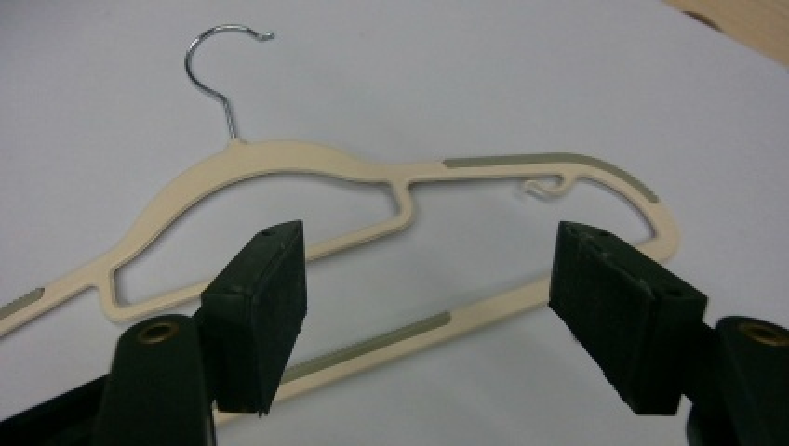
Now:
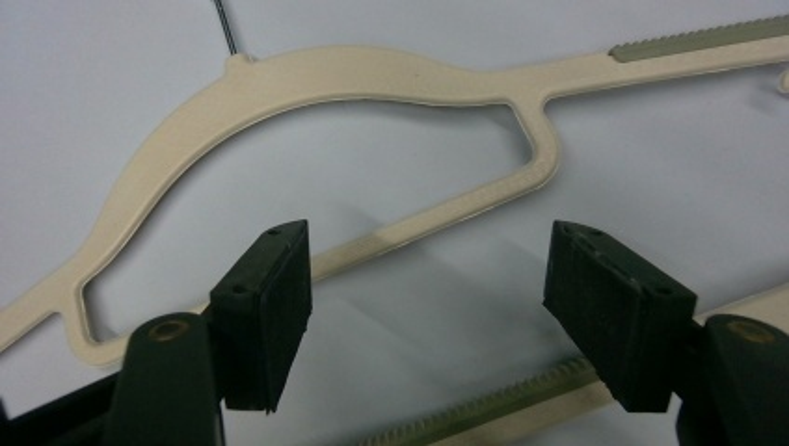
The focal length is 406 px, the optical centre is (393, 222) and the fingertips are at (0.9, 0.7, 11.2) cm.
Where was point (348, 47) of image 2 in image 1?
[304, 142]
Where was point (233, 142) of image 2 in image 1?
[227, 189]
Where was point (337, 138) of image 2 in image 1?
[292, 193]
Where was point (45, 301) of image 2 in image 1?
[85, 278]
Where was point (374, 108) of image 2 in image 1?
[315, 179]
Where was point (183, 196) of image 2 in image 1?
[190, 219]
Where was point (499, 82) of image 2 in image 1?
[385, 171]
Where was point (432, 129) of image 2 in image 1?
[347, 193]
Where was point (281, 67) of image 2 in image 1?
[263, 149]
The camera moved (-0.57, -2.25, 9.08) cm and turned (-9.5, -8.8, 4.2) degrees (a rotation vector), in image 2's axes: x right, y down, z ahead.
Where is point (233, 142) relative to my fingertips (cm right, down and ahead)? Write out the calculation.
In image 1: (227, 189)
Lens distortion: small
Corrected for the turn = (227, 189) rotated by (9.5, 8.8, -4.2) degrees = (289, 133)
Parallax in x = 289 - 233 = 56 px
Pixels from centre = 289 - 393 = -104 px
Depth = (focal length * move right - pixels from centre * move ahead) / parallax = (406 * (-0.57) - (-104) * 9.08) / 56 = (-231.42 - (-944.32)) / 56 = 712.9 / 56 = 12.7 cm
Right of the camera = (x - centre x) * depth / focal length = (233 - 393) * 12.7 / 406 = -5.0 cm
Down from the camera = (y - centre y) * depth / focal length = (142 - 222) * 12.7 / 406 = -2.5 cm
From the fingertips = (right, down, depth) - fingertips = (-5.0, -2.5, 12.7) - (0.9, 0.7, 11.2) = (-5.9, -3.2, 1.5) cm
Between the fingers? no
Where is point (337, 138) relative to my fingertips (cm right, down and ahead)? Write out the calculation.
In image 1: (292, 193)
Lens distortion: small
Corrected for the turn = (292, 193) rotated by (9.5, 8.8, -4.2) degrees = (350, 131)
Parallax in x = 350 - 337 = 13 px
Pixels from centre = 350 - 393 = -43 px
Depth = (focal length * move right - pixels from centre * move ahead) / parallax = (406 * (-0.57) - (-43) * 9.08) / 13 = (-231.42 - (-390.44)) / 13 = 159.02 / 13 = 12.2 cm
Right of the camera = (x - centre x) * depth / focal length = (337 - 393) * 12.2 / 406 = -1.7 cm
Down from the camera = (y - centre y) * depth / focal length = (138 - 222) * 12.2 / 406 = -2.5 cm
From the fingertips = (right, down, depth) - fingertips = (-1.7, -2.5, 12.2) - (0.9, 0.7, 11.2) = (-2.6, -3.2, 1.0) cm
Between the fingers? no
